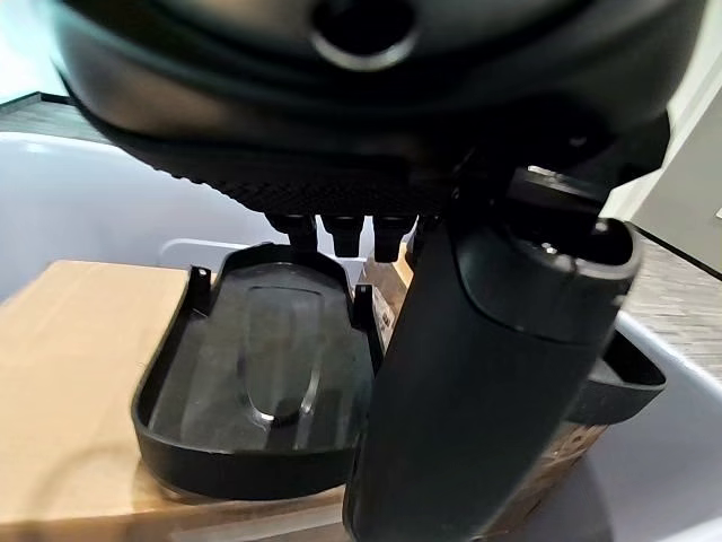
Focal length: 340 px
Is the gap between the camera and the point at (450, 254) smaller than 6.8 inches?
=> Yes
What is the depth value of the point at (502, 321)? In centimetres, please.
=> 6.5
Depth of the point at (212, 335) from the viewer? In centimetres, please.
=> 20.1
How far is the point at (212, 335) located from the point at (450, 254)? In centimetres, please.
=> 17.6
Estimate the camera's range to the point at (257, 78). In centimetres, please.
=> 4.8
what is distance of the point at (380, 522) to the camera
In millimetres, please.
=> 92
